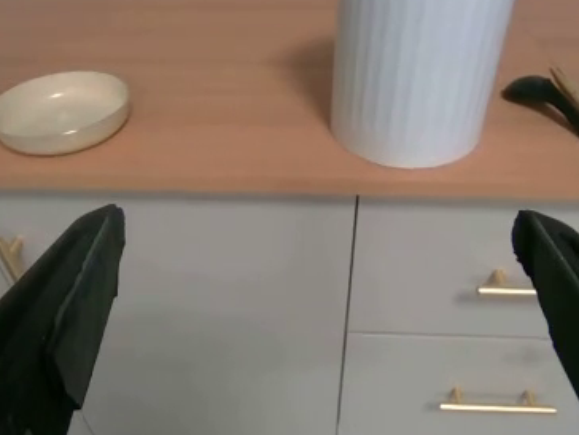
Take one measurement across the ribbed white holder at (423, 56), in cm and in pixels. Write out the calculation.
True span ≈ 12.4 cm
Edge pixels: (334, 52), (497, 61)
Span in pixels = √((497 - 334)² + (61 - 52)²) = 163 px
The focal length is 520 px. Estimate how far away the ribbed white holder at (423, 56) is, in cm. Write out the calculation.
Depth = focal length · true span / span in pixels = 520 · 12.4 / 163 = 39.6 cm
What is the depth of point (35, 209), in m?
0.484
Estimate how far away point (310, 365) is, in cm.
64.1
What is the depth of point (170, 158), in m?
0.437
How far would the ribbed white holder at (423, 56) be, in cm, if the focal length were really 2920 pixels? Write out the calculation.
Depth = focal length · true span / span in pixels = 2920 · 12.4 / 163 = 222.1 cm
